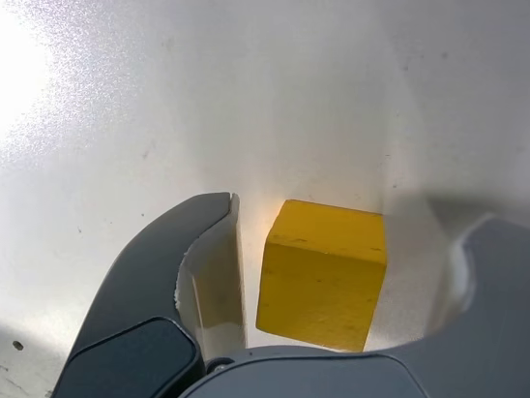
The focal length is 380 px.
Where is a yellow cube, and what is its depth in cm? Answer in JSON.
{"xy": [325, 252], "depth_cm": 12.0}
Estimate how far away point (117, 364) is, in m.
0.067
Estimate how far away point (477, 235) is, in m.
0.144
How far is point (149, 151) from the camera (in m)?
0.174
